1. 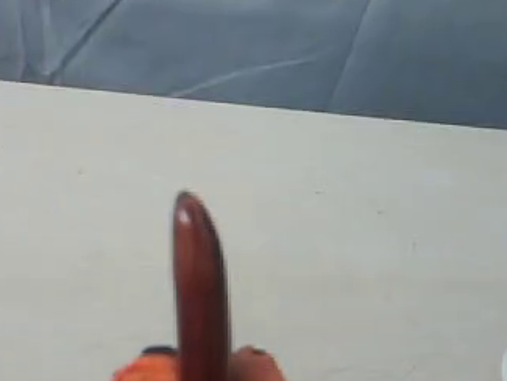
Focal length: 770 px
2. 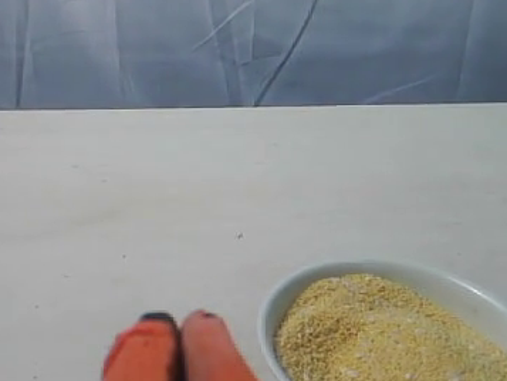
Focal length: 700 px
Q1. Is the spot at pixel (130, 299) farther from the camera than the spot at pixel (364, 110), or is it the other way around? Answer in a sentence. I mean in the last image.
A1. The spot at pixel (364, 110) is more distant.

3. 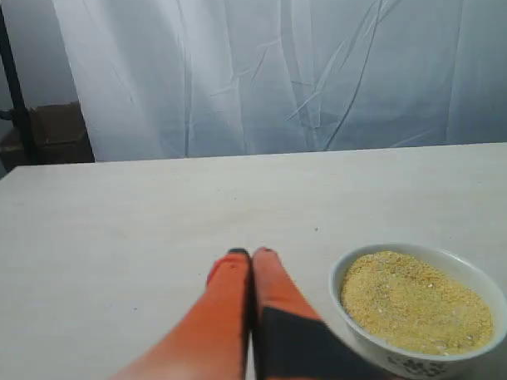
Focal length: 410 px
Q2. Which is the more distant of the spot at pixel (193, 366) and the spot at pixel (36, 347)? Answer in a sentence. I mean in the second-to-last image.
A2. The more distant is the spot at pixel (36, 347).

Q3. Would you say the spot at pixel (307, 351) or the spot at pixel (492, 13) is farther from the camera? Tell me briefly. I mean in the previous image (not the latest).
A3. The spot at pixel (492, 13).

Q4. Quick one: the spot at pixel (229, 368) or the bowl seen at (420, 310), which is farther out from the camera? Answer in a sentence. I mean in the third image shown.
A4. That's the bowl seen at (420, 310).

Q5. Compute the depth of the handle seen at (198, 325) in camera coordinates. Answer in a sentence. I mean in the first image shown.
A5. It's about 3.6 inches away.

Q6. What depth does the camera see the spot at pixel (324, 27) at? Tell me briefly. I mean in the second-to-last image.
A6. Roughly 31.2 inches from the viewpoint.

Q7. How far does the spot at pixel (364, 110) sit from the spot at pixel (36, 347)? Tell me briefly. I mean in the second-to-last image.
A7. Looks like 16.3 inches.

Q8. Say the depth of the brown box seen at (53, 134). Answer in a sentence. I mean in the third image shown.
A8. I'd say 35.1 inches.

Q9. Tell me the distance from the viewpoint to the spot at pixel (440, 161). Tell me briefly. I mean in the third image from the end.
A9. Maybe 20.9 inches.

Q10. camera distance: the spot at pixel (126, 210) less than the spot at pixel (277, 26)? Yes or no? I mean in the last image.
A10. Yes.

